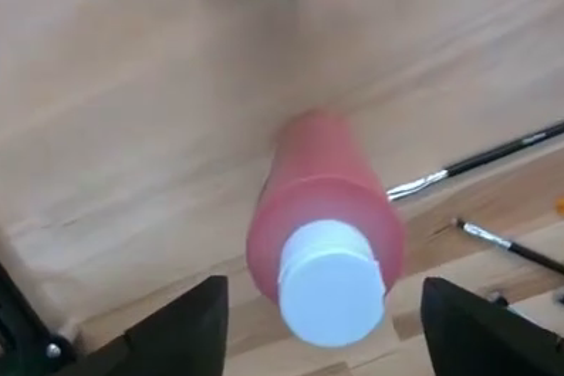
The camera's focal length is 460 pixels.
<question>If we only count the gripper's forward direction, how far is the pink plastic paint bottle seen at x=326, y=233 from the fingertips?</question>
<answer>1.6 centimeters.</answer>
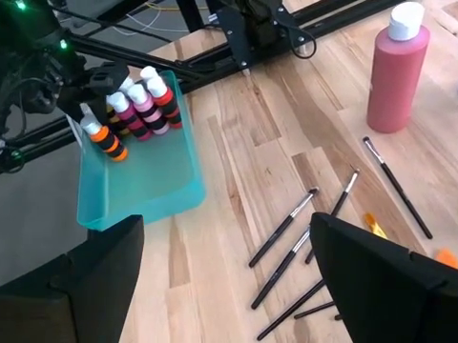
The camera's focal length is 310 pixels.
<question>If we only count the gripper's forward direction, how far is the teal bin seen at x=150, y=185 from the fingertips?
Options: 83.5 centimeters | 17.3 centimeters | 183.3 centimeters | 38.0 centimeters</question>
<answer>38.0 centimeters</answer>
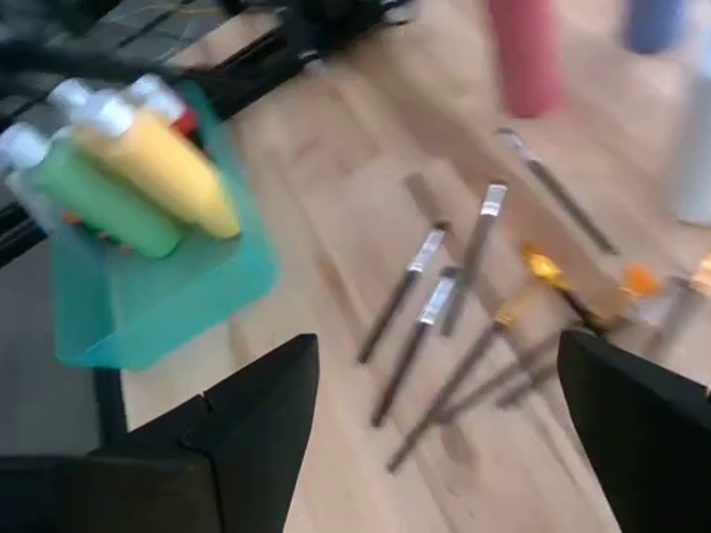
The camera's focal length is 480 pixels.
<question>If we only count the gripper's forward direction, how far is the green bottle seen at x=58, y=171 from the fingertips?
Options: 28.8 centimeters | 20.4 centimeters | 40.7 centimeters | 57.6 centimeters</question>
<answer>28.8 centimeters</answer>
